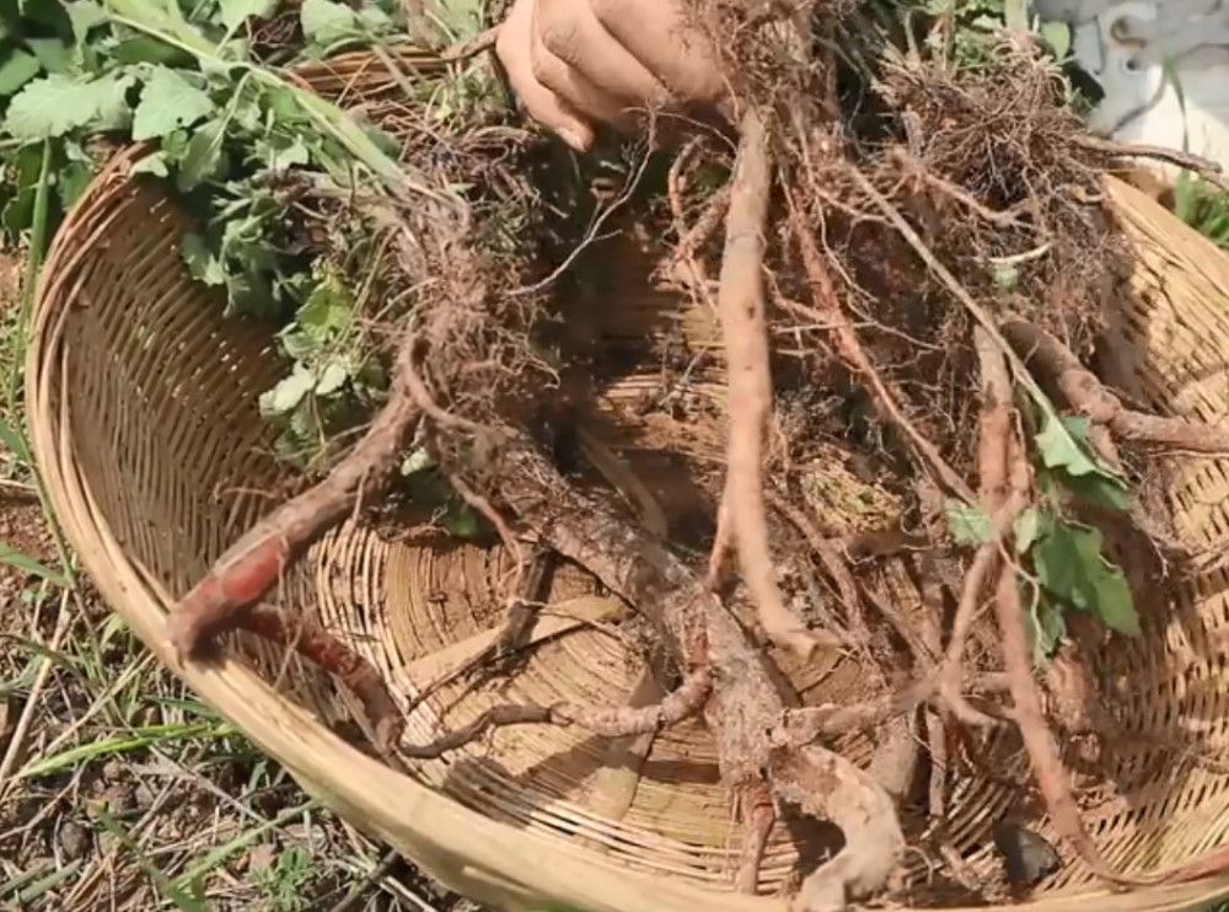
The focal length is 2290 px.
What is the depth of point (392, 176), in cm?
94.7
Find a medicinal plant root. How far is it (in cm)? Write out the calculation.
Position in the image: (295, 524)
Edge pixels: (172, 647), (416, 406)
Span in the image = sqrt((416 - 172)^2 + (647 - 406)^2) = 343 px
Actual span ≈ 12.4 cm
Distance = focal length * actual span / span in the image = 2290 * 12.4 / 343 = 82.8 cm
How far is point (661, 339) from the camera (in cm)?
113.5
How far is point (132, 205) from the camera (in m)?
0.97
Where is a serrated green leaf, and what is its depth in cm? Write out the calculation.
Position in the image: (1084, 575)
Edge pixels: (1045, 535), (1138, 633)
Span in the image = sqrt((1138 - 1045)^2 + (633 - 535)^2) = 135 px
Actual span ≈ 5.5 cm
Distance = focal length * actual span / span in the image = 2290 * 5.5 / 135 = 93.3 cm
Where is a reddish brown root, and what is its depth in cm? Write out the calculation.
Position in the image: (751, 384)
Edge pixels: (744, 118), (777, 642)
Span in the image = sqrt((777 - 744)^2 + (642 - 118)^2) = 525 px
Actual span ≈ 19.7 cm
Distance = focal length * actual span / span in the image = 2290 * 19.7 / 525 = 85.9 cm
